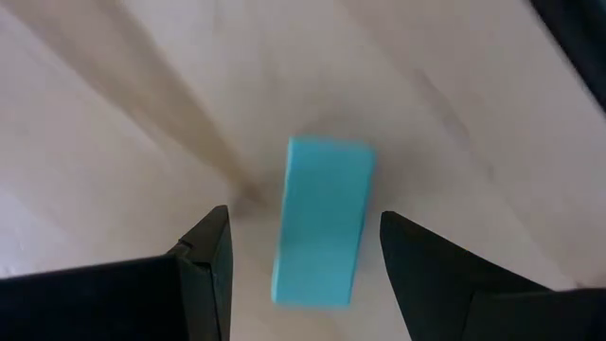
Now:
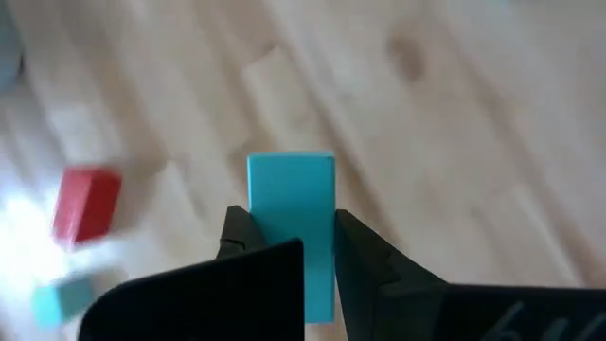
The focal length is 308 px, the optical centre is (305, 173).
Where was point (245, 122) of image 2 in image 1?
out of view
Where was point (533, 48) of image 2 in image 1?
out of view
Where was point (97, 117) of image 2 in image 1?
out of view
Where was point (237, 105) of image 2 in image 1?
out of view
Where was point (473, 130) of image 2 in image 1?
out of view
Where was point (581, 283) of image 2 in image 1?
out of view
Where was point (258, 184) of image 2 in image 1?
moved
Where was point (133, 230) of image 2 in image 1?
out of view
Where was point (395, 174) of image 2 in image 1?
out of view
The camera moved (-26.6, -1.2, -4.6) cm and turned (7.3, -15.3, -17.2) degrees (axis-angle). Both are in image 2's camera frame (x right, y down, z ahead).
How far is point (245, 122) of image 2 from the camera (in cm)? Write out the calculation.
In image 1: out of view, so can't triangulate
Depth by eye: about 23.2 cm
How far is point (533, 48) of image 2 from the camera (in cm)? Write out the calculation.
In image 1: out of view, so can't triangulate
Depth by eye: about 18.8 cm
